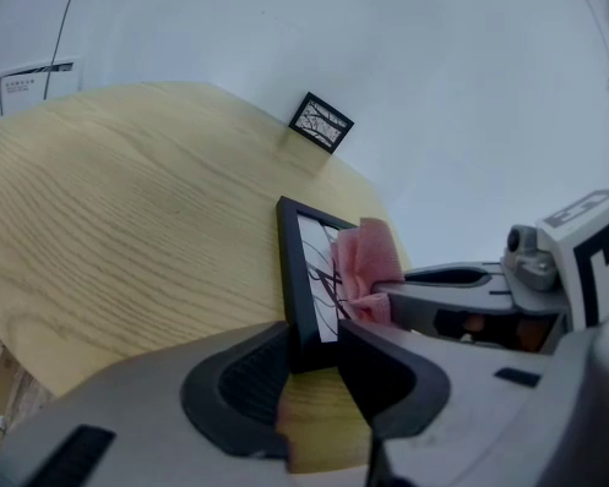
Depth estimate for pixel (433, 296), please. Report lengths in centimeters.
Roughly 10.5 cm from the viewpoint.
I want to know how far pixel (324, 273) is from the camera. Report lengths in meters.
0.151 m.
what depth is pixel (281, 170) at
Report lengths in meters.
It's 0.248 m away.
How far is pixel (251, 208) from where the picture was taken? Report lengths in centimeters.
Approximately 16.5 cm.
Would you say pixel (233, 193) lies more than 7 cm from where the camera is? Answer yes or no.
Yes.
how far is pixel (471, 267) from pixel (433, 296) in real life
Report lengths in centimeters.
Close to 6.2 cm.
